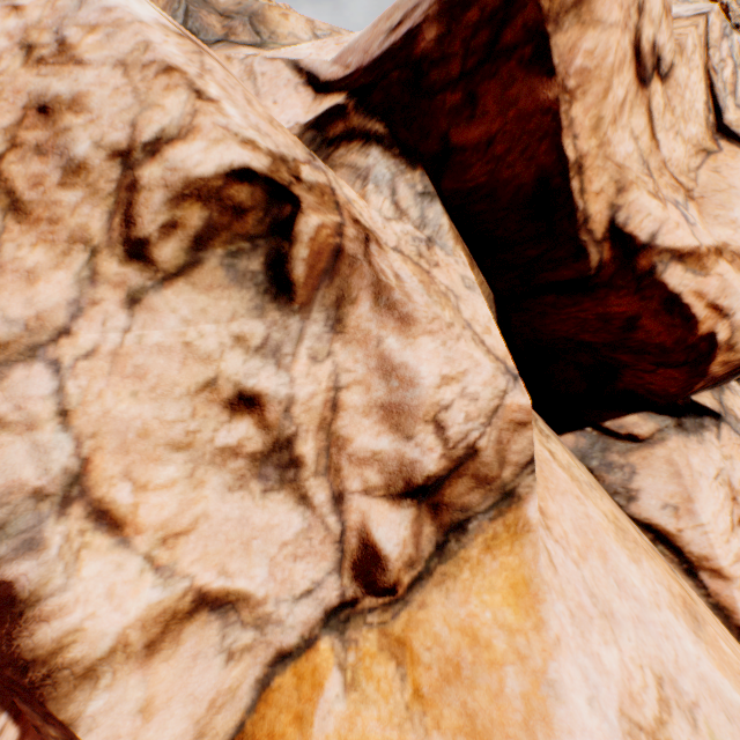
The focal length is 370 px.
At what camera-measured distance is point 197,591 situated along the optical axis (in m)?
4.10

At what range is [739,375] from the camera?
338 inches

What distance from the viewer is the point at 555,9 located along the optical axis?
14.9 feet

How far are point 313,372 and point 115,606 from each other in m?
3.07

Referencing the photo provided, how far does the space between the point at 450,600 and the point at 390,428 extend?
2.29m

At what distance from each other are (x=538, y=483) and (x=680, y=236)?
4.68 m

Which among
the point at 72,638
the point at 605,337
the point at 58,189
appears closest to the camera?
the point at 72,638

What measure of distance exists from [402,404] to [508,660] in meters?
3.05

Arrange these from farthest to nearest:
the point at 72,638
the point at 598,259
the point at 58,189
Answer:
the point at 598,259 > the point at 58,189 > the point at 72,638

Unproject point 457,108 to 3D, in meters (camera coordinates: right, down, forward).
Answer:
(1.27, -3.81, 5.38)

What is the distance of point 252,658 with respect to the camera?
175 inches

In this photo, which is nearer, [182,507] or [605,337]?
[182,507]

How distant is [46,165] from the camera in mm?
3898

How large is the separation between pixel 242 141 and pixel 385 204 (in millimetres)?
2298

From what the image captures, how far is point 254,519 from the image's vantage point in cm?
440

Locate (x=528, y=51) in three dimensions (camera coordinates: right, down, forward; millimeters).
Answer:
(2031, -4069, 4727)

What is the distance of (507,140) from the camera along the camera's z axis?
17.8ft

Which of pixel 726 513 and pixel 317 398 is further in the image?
pixel 726 513

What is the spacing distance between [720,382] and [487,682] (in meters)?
8.53

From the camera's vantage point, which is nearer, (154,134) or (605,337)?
(154,134)

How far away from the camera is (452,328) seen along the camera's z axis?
4961 millimetres

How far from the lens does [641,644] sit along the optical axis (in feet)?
14.8

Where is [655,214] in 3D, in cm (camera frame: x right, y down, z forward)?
(460, -251, 597)
